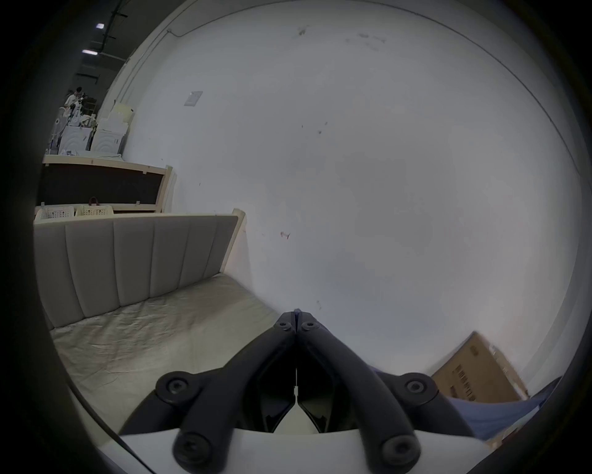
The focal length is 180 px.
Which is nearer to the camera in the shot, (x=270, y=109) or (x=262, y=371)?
(x=262, y=371)

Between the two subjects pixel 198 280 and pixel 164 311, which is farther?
pixel 198 280

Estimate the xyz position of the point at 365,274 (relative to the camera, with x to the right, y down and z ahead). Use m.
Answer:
(0.313, 0.166, 0.748)

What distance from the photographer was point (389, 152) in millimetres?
655

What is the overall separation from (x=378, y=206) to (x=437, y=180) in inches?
12.63

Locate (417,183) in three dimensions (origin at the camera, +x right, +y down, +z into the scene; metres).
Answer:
(0.533, -0.238, 0.628)

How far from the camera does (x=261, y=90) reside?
822 mm

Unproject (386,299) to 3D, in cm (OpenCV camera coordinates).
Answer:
(42.3, 29.0, 72.1)

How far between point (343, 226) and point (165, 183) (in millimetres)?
1341

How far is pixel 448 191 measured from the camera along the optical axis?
57.6cm

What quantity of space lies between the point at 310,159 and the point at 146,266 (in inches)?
32.62

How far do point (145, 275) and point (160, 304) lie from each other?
5.51 inches

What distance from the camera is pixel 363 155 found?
69.8 cm

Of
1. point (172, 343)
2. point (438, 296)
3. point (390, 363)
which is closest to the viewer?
point (172, 343)

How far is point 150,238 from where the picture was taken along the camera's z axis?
45.3 cm

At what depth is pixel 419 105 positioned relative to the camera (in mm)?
557

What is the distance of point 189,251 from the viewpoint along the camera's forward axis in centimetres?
65.5

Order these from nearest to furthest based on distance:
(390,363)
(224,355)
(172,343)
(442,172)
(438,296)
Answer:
(172,343) → (224,355) → (442,172) → (438,296) → (390,363)

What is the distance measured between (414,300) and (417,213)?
1.335ft

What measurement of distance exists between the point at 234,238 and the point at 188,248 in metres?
0.326

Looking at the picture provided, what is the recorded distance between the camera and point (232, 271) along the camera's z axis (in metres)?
0.991

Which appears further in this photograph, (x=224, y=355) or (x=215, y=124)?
(x=215, y=124)

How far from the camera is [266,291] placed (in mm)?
927
